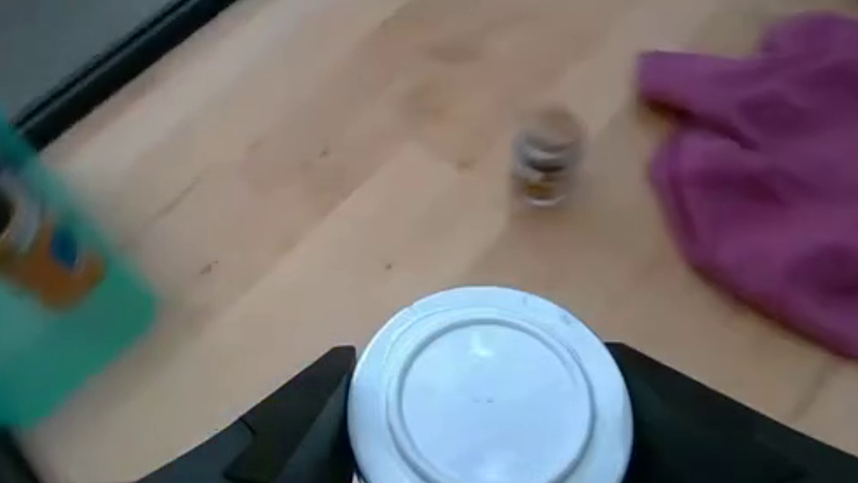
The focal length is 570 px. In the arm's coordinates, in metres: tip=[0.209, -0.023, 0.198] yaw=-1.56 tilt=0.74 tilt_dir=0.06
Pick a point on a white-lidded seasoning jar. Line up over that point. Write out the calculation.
White-lidded seasoning jar: at (490, 419)
Spot straight below the gripper: (470, 374)
Gap right in the image ~ 0.002 m
Gap up in the image ~ -0.012 m
Image right, in the arm's axes = (cos(yaw), sin(yaw)) = (cos(-1.56), sin(-1.56)) = (0.011, -1.000)
Image up, in the arm's axes = (-sin(yaw), cos(yaw)) = (1.000, 0.011)
Move = gap right * image right + gap up * image up = 0.002 * (0.011, -1.000) + (-0.012) * (1.000, 0.011) = (-0.012, -0.002) m
New position = tip + move = (0.209, -0.023) + (-0.012, -0.002) = (0.197, -0.025) m
Distance to move = sqrt((-0.012)**2 + (-0.002)**2) = 0.012 m
Lined up before moving (within 0.02 m)? 0.012 < 0.02, so yes
